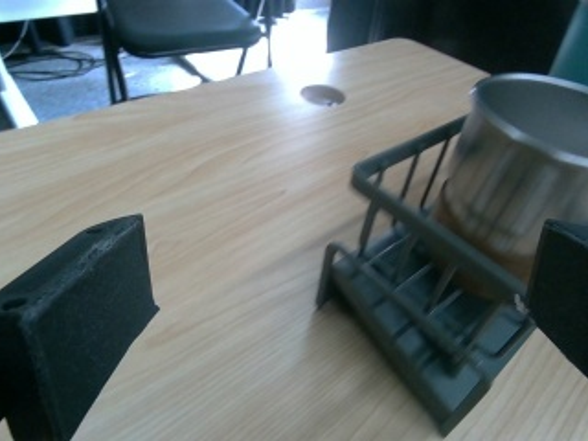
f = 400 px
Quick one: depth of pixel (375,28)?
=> 1358 millimeters.
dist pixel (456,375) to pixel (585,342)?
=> 127 millimeters.
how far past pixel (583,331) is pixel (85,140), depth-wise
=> 257 millimeters.
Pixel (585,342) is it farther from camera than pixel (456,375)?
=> No.
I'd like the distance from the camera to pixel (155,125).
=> 358 millimeters.
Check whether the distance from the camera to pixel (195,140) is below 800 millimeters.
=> Yes.
